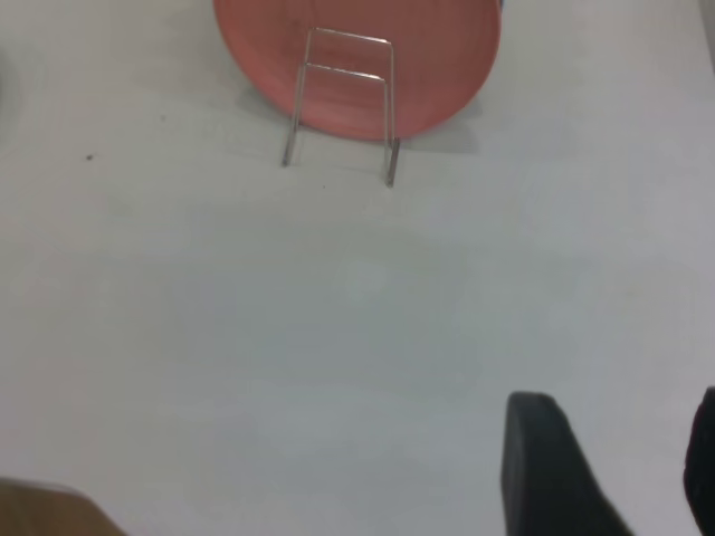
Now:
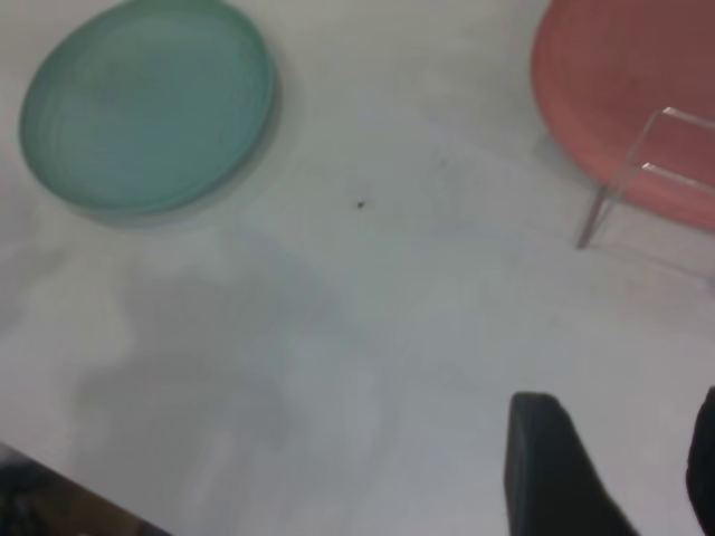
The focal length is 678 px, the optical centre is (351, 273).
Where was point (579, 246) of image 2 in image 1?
[283, 164]
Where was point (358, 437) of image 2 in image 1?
[115, 338]
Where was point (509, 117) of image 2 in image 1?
[213, 80]
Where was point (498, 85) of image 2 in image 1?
[200, 58]
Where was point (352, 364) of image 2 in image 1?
[101, 282]
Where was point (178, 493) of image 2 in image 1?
out of view
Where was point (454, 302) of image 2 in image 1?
[188, 219]
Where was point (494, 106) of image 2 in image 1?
[199, 73]
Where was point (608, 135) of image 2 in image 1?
[289, 78]
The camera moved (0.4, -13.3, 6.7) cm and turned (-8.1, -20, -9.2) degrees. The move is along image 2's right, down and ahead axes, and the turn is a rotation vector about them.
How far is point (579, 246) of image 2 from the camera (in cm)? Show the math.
Same point in image 1: (283, 164)
Lens distortion: small
Without the rotation = (283, 164) rotated by (8.1, 20, 9.2) degrees = (553, 67)
Disparity in y = 67 - 246 = -179 px
Pixels from centre = 67 - 273 = -206 px
Depth = (focal length · move down - pixels from centre · move ahead) / disparity = (678 · (-13.3) - (-206) · 6.7) / (-179) = (-9017.4 - (-1380.2)) / (-179) = -7637.2 / (-179) = 42.7 cm
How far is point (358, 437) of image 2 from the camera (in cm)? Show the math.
Same point in image 1: (115, 338)
Lens distortion: small
Without the rotation = (115, 338) rotated by (8.1, 20, 9.2) degrees = (361, 223)
Disparity in y = 223 - 437 = -214 px
Pixels from centre = 223 - 273 = -50 px
Depth = (focal length · move down - pixels from centre · move ahead) / disparity = (678 · (-13.3) - (-50) · 6.7) / (-214) = (-9017.4 - (-335)) / (-214) = -8682.4 / (-214) = 40.6 cm
